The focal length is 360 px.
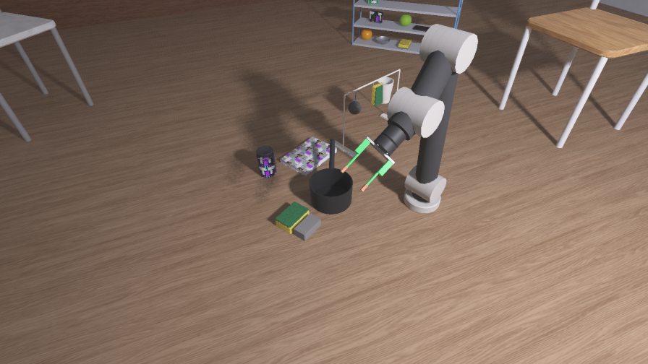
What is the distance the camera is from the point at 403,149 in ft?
5.594

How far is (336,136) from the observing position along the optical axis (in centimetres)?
179.7

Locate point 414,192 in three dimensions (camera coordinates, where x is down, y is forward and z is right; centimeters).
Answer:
(4.0, 138.7, 34.5)

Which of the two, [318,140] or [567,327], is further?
[318,140]

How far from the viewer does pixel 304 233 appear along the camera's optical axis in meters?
1.287

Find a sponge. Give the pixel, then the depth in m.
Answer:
(291, 217), 1.341 m

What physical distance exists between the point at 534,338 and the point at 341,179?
82.9cm

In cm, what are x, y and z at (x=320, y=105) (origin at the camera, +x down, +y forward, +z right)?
(-42.6, 202.2, -2.2)

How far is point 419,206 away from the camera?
1377mm

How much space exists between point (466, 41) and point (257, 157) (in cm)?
89.8

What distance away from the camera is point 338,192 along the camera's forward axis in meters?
1.487

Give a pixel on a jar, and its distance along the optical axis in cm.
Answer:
(266, 161), 150.5 cm

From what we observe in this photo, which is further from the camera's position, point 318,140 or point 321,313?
point 318,140

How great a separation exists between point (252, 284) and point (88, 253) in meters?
0.614

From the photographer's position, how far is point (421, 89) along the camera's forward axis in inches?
38.12

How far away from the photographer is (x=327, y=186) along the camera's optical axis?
1.514 metres

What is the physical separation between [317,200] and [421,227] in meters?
0.397

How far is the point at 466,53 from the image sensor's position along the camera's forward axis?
97.2 centimetres

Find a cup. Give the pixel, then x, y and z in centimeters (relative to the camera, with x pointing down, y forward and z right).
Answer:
(386,88), at (-42.3, 163.7, 28.3)

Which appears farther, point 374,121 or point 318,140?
point 374,121
